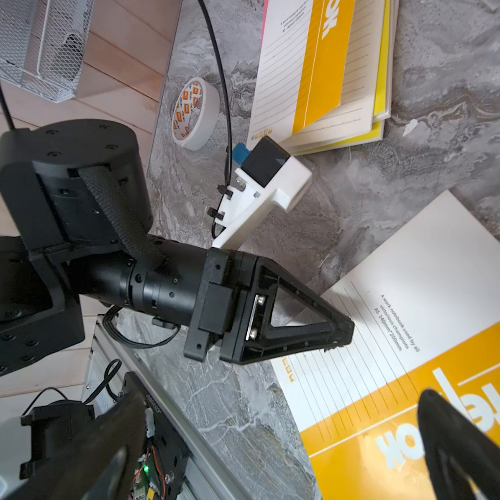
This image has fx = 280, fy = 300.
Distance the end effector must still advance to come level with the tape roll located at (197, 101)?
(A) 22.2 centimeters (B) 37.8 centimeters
(B) 37.8 centimeters

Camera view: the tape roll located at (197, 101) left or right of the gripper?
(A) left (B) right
(A) left

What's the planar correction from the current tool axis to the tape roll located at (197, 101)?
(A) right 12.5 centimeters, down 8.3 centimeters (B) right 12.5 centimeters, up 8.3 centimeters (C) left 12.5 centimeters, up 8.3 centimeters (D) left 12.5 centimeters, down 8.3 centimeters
(C) left 12.5 centimeters, up 8.3 centimeters

